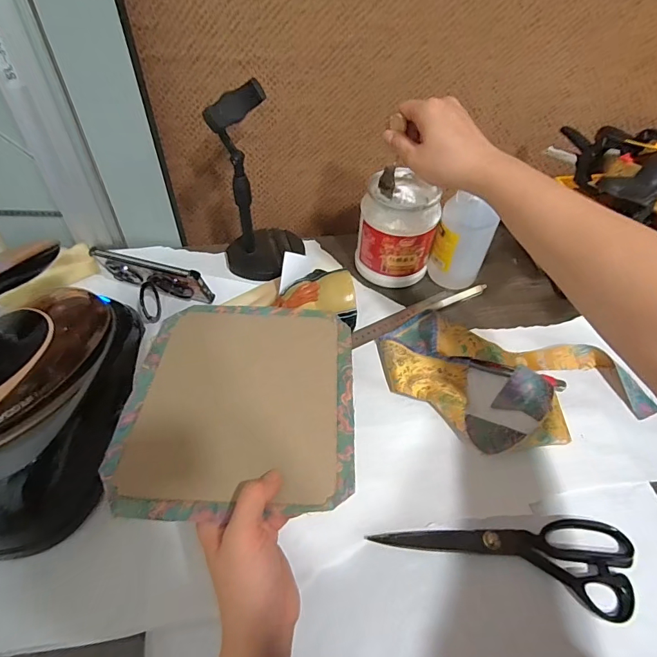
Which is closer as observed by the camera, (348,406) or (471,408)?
(348,406)

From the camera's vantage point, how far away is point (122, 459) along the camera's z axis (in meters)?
0.31

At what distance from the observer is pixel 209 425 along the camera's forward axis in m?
0.34

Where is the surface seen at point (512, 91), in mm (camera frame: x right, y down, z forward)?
(265, -341, 581)

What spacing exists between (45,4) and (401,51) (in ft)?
1.41

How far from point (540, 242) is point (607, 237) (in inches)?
1.93

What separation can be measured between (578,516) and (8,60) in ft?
2.67

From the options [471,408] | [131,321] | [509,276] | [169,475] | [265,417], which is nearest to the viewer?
[169,475]

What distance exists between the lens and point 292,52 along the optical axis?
537mm

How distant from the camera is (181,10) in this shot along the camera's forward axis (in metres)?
0.50

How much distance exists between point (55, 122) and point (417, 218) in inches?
19.26

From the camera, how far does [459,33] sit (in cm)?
53.4

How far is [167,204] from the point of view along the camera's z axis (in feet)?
2.08

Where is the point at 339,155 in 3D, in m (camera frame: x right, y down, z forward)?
(0.018, -0.275, 0.641)

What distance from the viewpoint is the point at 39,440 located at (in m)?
0.36

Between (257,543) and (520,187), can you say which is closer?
(257,543)

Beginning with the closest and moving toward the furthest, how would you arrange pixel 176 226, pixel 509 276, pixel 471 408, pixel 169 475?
pixel 169 475, pixel 471 408, pixel 509 276, pixel 176 226

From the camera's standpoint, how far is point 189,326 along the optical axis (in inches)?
16.43

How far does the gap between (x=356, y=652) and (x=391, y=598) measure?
1.97 inches

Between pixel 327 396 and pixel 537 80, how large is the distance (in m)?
0.55

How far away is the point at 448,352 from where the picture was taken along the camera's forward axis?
517mm

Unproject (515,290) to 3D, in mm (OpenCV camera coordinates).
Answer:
(270, -54, 582)

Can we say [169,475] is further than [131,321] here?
No
